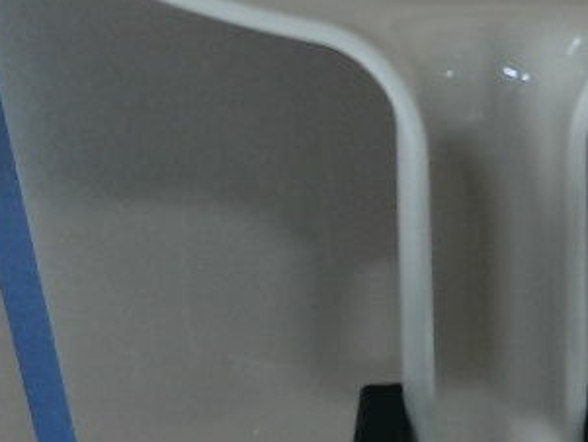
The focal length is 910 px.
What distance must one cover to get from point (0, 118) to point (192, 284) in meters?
0.057

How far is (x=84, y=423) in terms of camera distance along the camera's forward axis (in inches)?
9.58

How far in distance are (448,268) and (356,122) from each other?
0.065 meters

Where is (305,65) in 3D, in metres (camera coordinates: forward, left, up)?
(0.208, -0.003, 0.035)

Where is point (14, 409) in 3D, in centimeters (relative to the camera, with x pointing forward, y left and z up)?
(24.3, 6.9, -4.7)

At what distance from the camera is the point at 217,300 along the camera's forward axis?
0.752ft

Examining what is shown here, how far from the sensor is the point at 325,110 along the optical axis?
0.211 meters

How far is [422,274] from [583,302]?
2.7 centimetres

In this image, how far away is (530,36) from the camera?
15.3 cm

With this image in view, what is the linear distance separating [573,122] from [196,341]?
12.3cm

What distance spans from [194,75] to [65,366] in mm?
81

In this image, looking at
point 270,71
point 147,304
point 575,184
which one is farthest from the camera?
point 147,304

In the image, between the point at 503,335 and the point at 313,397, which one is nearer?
the point at 503,335

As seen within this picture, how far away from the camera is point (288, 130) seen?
213 mm

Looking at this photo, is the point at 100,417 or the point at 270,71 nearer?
the point at 270,71

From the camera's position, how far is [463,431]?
15.6cm

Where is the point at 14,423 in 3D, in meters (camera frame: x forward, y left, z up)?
(0.244, 0.070, -0.051)

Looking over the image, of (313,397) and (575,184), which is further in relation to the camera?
(313,397)

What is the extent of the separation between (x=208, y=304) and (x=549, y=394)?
4.07 inches

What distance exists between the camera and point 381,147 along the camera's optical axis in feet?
0.701

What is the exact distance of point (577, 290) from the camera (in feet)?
0.480

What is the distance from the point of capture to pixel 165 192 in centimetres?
22.1

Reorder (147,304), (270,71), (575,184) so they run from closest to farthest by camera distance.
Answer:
1. (575,184)
2. (270,71)
3. (147,304)
